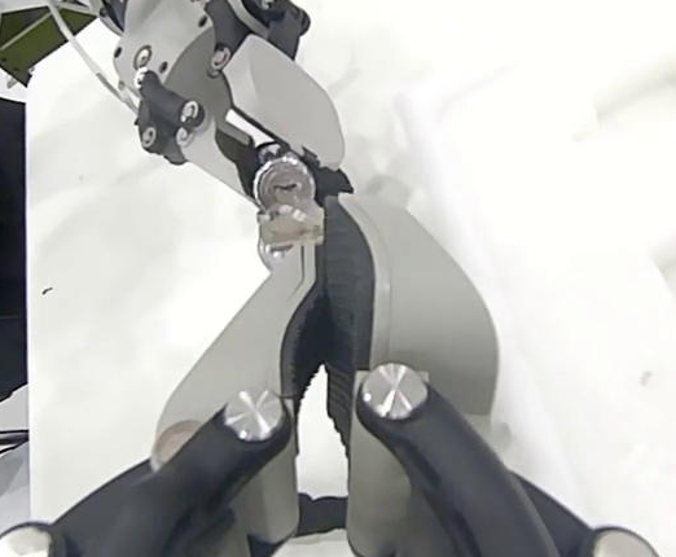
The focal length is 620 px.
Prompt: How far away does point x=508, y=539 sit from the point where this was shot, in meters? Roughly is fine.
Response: 0.07m.

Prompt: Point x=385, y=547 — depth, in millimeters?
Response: 91mm.

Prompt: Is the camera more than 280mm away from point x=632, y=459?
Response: No.

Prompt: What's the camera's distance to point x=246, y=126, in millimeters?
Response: 218mm.

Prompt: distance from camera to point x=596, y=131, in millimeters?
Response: 283mm.

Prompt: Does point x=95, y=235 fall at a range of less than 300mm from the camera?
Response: No.

